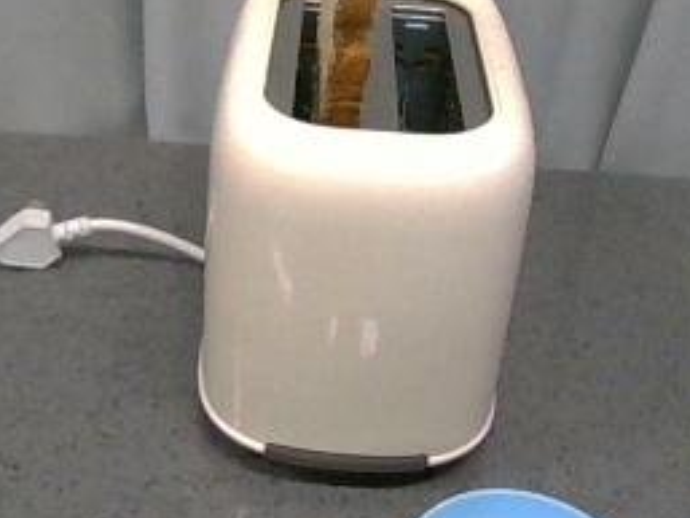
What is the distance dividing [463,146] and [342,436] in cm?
13.7

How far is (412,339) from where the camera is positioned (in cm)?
43.5

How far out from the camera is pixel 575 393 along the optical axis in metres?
0.547

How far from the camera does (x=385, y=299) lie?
1.389 ft

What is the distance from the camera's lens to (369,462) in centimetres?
46.4

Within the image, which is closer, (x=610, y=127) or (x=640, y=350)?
(x=640, y=350)

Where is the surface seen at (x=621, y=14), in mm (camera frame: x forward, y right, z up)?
(686, 175, 155)

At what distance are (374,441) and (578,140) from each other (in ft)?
1.138

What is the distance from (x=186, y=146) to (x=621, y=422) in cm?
34.9

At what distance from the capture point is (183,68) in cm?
70.4

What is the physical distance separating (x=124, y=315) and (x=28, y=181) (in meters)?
0.159

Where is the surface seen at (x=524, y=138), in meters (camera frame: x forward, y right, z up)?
(0.423, 0.070, 0.047)

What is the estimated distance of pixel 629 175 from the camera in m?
0.740

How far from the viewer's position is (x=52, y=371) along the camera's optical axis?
1.727 feet

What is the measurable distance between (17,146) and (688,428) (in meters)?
0.456

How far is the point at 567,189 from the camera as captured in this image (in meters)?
0.720

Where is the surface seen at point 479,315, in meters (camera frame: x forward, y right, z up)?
(0.439, 0.054, -0.023)

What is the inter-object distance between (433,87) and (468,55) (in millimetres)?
59

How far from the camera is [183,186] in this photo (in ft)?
2.238
